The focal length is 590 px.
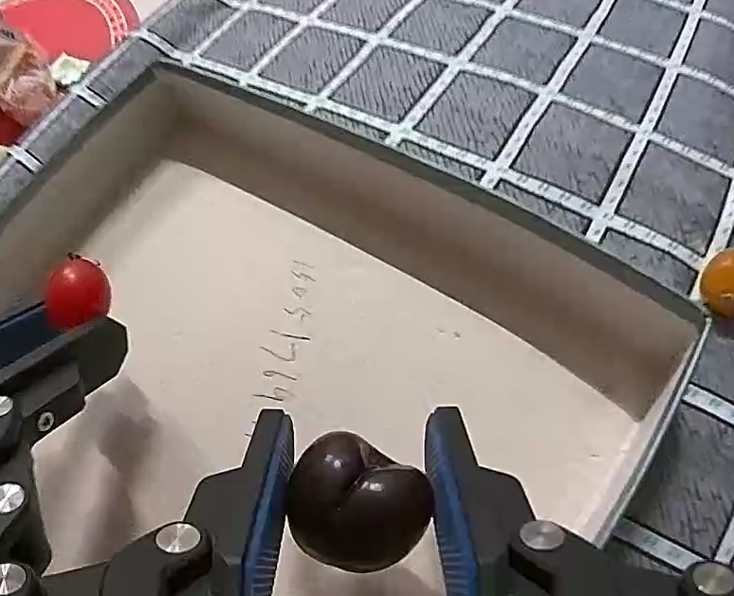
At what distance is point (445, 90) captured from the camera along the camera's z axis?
21.1 centimetres

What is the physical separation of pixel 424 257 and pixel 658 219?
0.078m

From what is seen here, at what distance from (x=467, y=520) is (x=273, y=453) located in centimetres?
3.8

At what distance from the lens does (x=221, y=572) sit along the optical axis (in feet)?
0.240

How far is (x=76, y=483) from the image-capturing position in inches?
6.33

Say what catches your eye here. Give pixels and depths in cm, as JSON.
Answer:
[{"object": "dark plum", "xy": [359, 502], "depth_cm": 10.0}, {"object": "white tray", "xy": [645, 393], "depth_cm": 14.2}]

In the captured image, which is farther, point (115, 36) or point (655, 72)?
point (115, 36)

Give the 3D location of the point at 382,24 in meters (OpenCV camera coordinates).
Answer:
(0.007, -0.120, 0.236)

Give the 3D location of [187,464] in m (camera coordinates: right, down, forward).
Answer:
(-0.052, 0.048, 0.158)

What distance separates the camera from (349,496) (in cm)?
10.1

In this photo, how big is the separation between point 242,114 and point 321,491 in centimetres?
13.4

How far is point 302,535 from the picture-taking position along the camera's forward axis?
0.105 meters

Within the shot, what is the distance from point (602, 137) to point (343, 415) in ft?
0.422

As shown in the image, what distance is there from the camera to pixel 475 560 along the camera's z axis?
0.249 feet

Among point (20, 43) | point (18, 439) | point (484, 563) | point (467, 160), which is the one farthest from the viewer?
point (20, 43)

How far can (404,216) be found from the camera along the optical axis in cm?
16.9

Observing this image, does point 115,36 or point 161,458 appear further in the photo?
point 115,36

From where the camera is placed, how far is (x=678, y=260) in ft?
0.534
